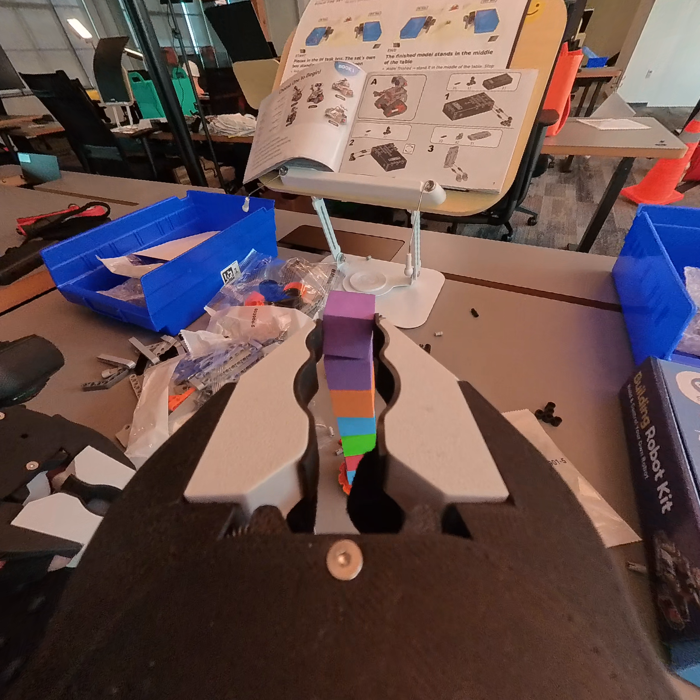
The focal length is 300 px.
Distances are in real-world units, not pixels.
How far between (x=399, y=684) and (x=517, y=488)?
4.2 centimetres

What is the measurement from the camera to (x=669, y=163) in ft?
7.38

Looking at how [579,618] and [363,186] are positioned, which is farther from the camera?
[363,186]

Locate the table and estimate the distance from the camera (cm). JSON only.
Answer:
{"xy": [515, 340], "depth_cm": 39.9}

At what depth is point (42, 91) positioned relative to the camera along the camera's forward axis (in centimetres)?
180.0

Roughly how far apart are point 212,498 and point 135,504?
0.048 ft

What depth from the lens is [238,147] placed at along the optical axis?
216.1 centimetres

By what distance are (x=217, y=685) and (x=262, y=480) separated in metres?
0.03

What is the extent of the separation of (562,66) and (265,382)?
1829mm

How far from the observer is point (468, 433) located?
77 mm

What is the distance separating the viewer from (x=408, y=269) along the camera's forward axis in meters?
0.47

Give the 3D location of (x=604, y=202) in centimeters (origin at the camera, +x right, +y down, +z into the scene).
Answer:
(132.0, -76.8, 158.5)

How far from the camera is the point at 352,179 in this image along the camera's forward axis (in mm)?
346

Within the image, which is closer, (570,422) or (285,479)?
(285,479)

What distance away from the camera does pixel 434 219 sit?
1451 millimetres

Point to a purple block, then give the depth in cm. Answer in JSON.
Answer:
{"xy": [348, 326], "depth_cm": 14.5}

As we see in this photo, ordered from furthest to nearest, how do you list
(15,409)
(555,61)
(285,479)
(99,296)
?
(99,296), (555,61), (15,409), (285,479)

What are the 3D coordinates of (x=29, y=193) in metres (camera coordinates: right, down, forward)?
(-0.958, -0.466, 0.898)

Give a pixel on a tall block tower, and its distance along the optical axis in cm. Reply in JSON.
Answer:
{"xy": [354, 403], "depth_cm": 18.3}

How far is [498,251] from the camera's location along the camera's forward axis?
572mm
